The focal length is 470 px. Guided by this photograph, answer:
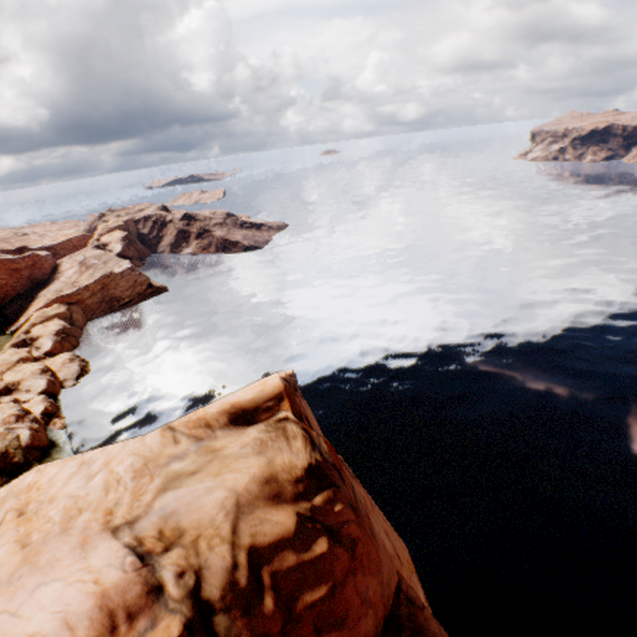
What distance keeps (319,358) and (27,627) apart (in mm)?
50403

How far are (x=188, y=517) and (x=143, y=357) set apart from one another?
55740 millimetres

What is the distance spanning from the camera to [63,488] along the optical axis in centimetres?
1295

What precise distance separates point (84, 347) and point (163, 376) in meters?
19.1

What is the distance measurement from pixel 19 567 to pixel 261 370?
4707 cm

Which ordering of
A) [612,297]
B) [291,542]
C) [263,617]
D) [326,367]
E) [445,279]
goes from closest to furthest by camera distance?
[263,617]
[291,542]
[326,367]
[612,297]
[445,279]

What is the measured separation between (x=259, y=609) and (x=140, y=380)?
169 feet

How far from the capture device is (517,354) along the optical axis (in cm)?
5634

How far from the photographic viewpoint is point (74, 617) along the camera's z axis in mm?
9231

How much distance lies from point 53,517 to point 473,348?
173 ft

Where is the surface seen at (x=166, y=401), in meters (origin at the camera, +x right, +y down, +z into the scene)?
(-17.52, 9.40, 53.06)

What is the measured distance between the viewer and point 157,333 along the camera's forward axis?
70.4m

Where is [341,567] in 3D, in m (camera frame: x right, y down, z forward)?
(0.50, 6.24, 12.54)

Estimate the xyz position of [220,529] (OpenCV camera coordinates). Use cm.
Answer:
(-248, 520, 1194)

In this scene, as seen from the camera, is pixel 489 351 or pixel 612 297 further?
pixel 612 297

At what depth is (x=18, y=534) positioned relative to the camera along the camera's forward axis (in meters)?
11.6

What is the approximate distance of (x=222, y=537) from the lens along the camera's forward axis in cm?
1179

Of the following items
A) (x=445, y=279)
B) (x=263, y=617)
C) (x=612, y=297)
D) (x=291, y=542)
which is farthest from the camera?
(x=445, y=279)

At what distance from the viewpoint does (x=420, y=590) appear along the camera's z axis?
882 inches

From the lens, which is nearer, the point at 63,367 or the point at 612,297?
the point at 63,367

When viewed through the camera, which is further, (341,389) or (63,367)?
(63,367)

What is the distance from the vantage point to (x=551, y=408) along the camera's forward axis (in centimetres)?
4686

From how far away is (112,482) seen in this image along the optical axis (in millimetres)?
12873
